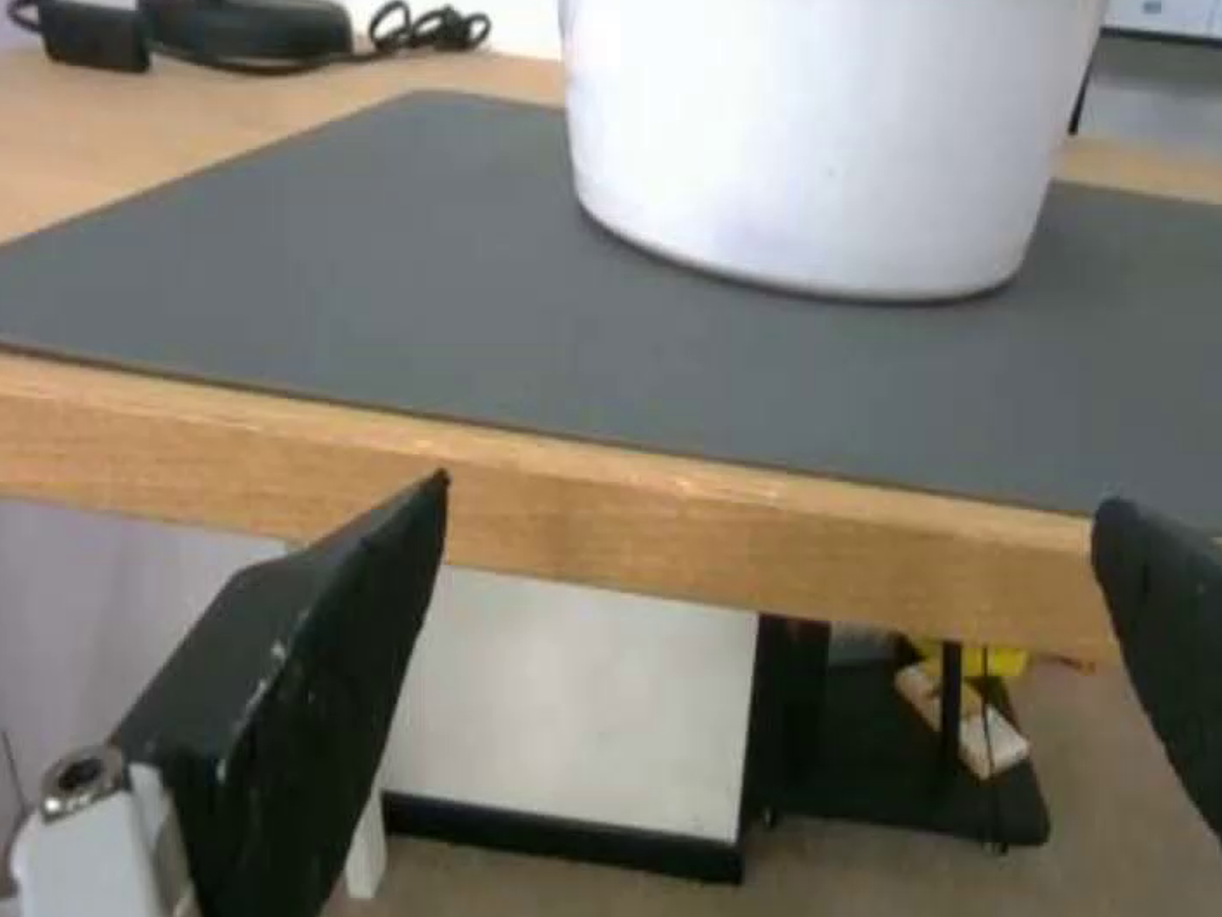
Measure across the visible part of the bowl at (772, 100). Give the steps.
Real size ≈ 18.8 cm
Opposite edges: (565, 100), (1079, 100)
Apparent size = 1079 - 565 = 514 px
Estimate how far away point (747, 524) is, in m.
0.201
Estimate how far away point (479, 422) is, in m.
0.209
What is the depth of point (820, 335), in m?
0.275
